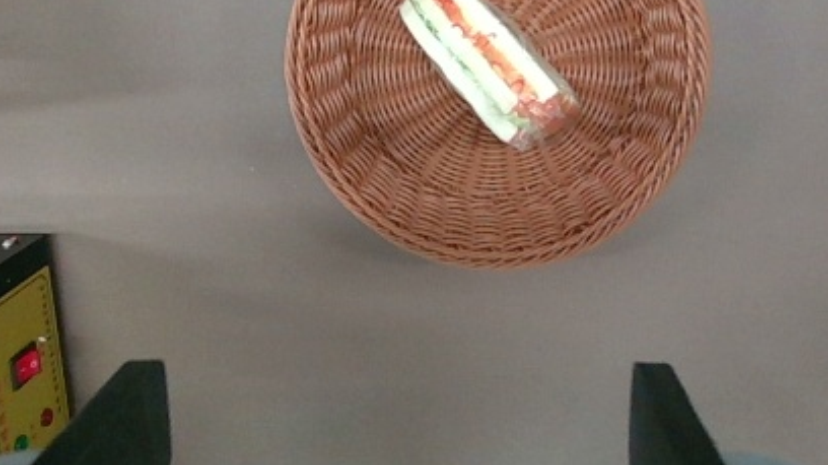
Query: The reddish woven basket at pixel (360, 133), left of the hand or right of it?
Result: left
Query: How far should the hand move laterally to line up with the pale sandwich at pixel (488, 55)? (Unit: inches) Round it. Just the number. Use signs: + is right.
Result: 1
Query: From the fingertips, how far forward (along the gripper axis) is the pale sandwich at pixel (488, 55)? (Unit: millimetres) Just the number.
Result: 342
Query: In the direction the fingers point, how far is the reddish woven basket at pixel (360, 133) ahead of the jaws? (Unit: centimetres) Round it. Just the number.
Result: 43
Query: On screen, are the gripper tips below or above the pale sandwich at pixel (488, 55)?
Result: below
